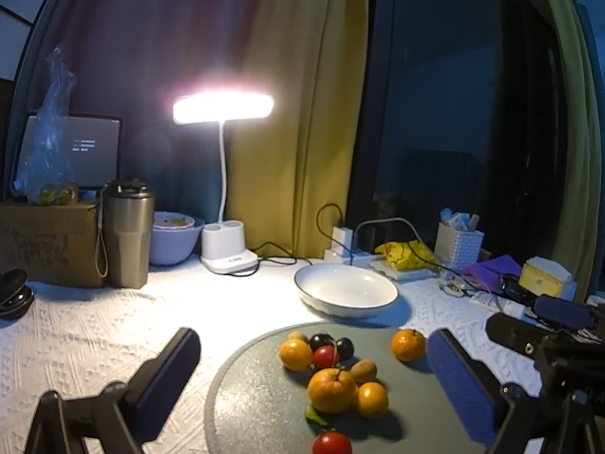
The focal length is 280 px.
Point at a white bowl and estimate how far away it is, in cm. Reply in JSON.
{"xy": [345, 291], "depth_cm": 48.4}
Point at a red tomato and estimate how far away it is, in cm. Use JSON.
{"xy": [332, 447], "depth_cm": 15.8}
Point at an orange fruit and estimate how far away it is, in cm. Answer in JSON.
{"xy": [407, 344], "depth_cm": 29.6}
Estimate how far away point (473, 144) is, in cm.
81.8
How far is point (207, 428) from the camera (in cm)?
18.3
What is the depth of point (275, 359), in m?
0.291
